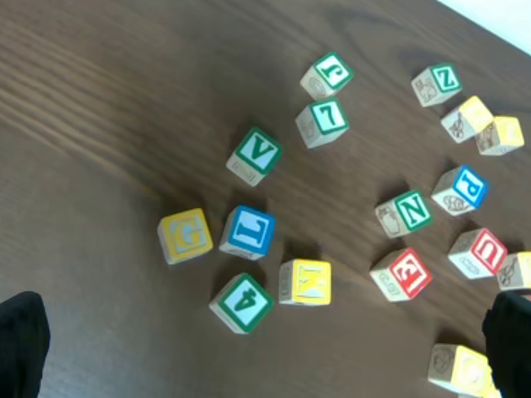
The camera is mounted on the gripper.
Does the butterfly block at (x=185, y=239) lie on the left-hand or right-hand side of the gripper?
Left
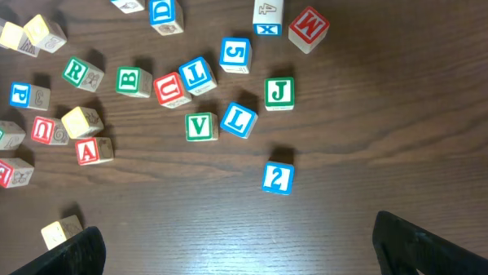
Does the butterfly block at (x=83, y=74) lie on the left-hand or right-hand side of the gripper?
Left
